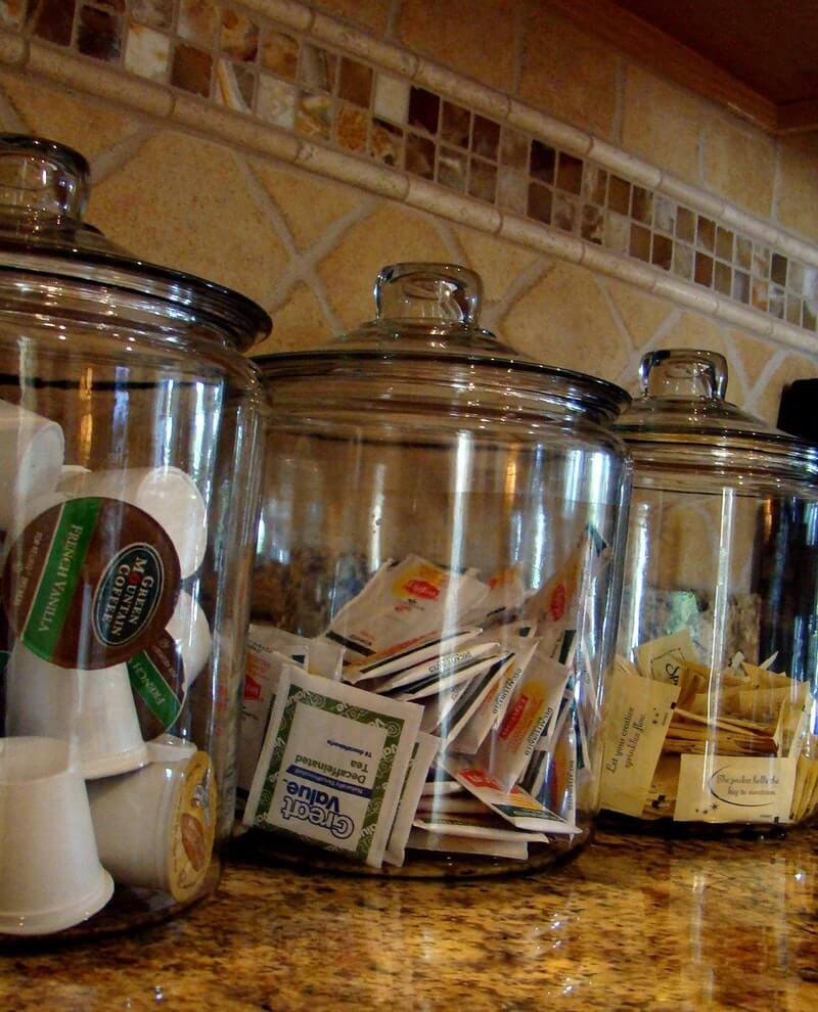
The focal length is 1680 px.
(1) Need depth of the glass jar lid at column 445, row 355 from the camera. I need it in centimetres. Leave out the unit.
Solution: 63.6
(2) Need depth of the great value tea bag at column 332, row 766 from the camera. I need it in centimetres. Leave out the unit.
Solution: 61.2
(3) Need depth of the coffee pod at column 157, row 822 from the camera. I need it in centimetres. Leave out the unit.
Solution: 53.8
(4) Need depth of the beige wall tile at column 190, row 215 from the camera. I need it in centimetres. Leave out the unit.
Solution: 73.7
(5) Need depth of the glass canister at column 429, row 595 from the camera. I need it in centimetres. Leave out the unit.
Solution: 67.1
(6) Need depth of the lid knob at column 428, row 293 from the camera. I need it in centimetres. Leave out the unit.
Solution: 69.1
